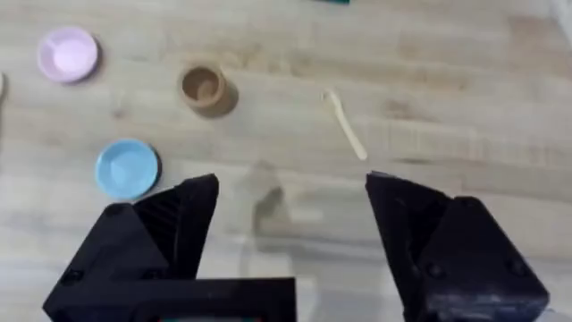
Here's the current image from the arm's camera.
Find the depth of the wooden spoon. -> Roughly 44.7 cm.
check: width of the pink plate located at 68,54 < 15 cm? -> Yes.
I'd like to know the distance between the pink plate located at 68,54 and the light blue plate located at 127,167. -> Roughly 18.2 cm.
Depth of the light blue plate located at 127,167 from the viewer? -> Roughly 42.8 cm.
